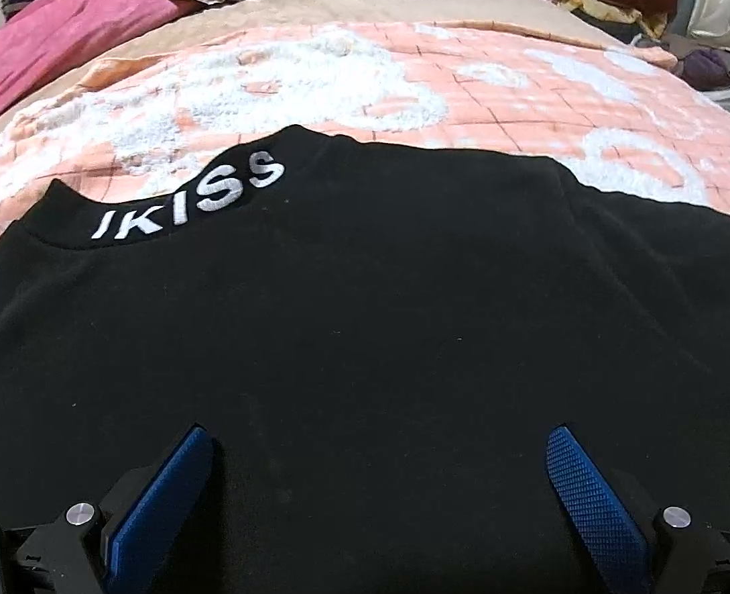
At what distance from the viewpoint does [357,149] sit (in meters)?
0.182

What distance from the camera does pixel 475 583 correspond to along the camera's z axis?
0.261 feet

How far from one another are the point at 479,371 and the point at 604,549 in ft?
0.204

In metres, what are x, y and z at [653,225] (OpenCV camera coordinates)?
(0.140, -0.037, 0.163)

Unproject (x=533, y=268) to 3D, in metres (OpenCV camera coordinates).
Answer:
(0.059, -0.011, 0.136)

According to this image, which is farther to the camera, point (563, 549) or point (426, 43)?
point (426, 43)

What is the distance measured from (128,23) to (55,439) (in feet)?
2.588

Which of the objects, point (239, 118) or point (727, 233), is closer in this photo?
point (727, 233)

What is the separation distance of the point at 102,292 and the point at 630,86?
0.486 metres

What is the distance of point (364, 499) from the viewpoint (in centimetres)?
9.4

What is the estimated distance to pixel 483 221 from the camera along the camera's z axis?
0.151 m

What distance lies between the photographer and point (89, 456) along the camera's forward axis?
9.5 cm

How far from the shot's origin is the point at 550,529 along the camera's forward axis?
86 millimetres

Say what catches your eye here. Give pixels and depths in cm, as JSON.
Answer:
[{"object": "black sweatshirt", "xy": [378, 331], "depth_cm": 12.4}]

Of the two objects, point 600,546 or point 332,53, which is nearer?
point 600,546

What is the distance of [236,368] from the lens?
4.60 inches

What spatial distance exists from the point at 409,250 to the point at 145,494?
4.39 inches

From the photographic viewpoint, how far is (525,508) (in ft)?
0.296
